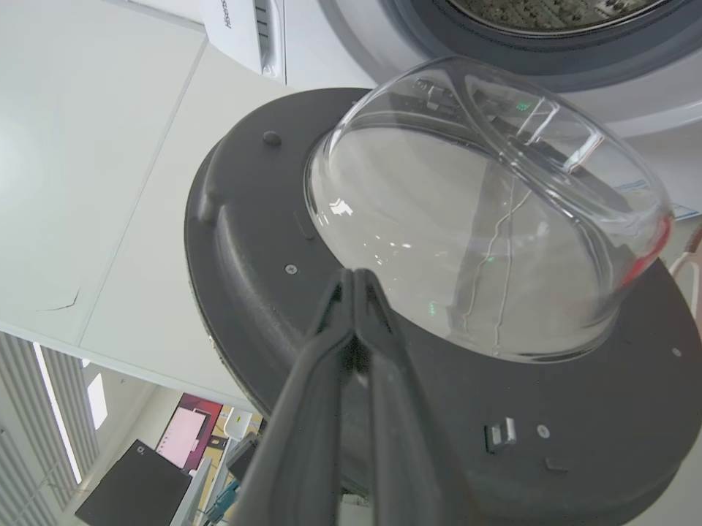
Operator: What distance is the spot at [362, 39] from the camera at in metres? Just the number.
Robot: 0.42
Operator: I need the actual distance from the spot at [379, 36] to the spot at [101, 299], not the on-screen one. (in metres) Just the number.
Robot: 0.92
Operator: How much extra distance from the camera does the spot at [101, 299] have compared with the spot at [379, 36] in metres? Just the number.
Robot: 0.50
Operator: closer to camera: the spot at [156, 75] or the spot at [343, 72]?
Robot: spot at [343, 72]
